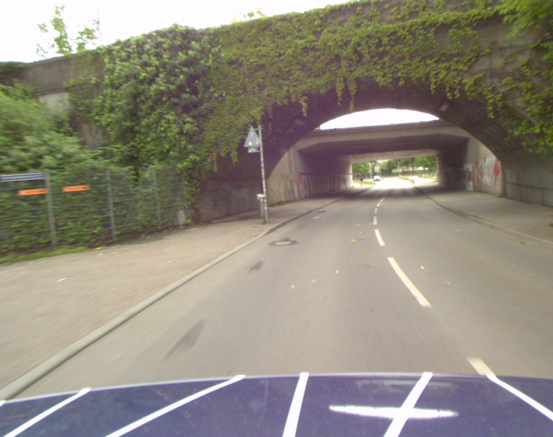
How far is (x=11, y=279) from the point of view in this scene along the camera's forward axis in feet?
27.0

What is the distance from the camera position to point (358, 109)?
62.8 feet

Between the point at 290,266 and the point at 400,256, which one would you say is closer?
the point at 290,266

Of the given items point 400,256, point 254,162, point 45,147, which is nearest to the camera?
point 400,256

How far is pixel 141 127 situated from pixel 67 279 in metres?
9.23

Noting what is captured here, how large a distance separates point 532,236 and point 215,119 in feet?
38.5

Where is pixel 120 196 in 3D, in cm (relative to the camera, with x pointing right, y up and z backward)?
(-482, 73, -1180)

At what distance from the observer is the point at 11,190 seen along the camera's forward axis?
1046 centimetres

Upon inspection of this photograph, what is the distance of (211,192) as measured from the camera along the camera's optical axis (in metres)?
16.9

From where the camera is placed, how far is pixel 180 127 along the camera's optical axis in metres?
14.5

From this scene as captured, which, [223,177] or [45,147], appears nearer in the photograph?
[45,147]

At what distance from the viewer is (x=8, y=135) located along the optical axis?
11.0 metres

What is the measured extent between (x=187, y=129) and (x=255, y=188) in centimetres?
802

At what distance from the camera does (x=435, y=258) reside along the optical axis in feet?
25.8

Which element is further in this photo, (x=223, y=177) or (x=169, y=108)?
(x=223, y=177)

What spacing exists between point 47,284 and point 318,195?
105 ft

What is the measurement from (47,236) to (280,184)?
1767 centimetres

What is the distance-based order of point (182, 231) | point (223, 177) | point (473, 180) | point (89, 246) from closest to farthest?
1. point (89, 246)
2. point (182, 231)
3. point (223, 177)
4. point (473, 180)

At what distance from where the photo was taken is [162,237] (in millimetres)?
12835

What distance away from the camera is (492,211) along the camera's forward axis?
50.1ft

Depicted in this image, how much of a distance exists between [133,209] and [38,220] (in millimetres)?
2495

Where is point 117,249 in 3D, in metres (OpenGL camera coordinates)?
(-4.54, -0.86, -11.06)

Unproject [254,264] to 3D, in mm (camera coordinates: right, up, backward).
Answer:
(-446, -978, -8173)
